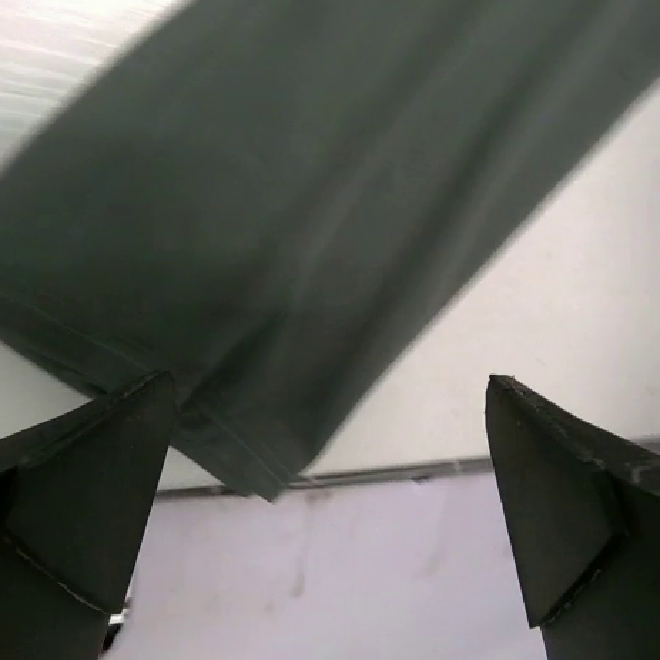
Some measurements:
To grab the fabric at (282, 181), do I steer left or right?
That's left.
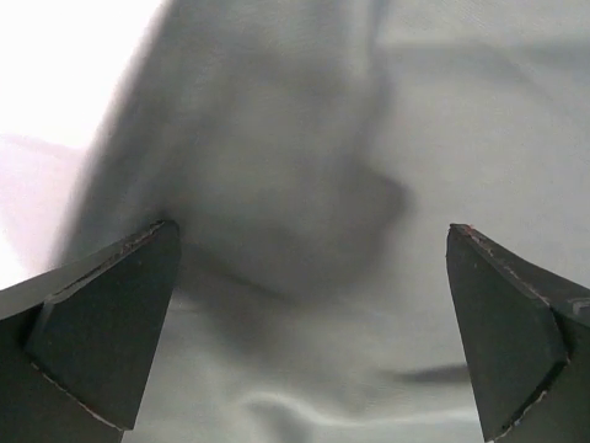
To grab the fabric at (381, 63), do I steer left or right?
That's right.
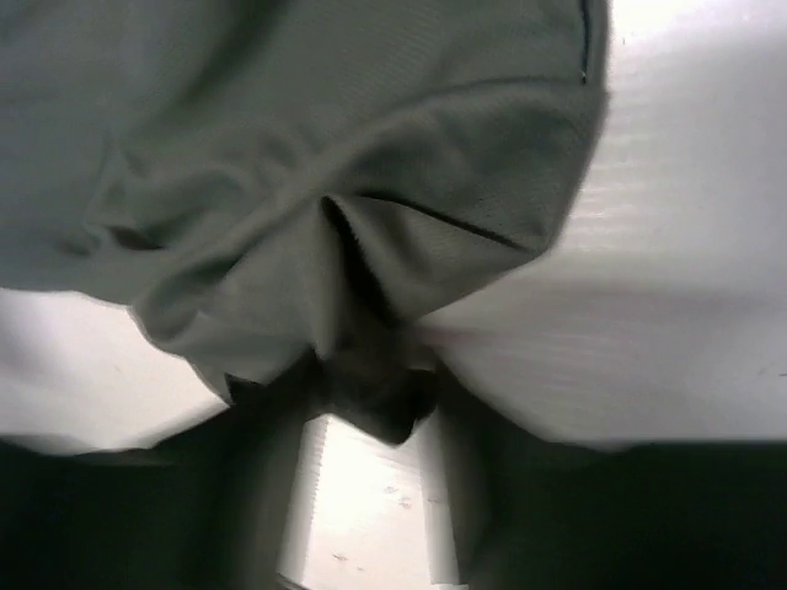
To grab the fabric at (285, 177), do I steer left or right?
That's left.
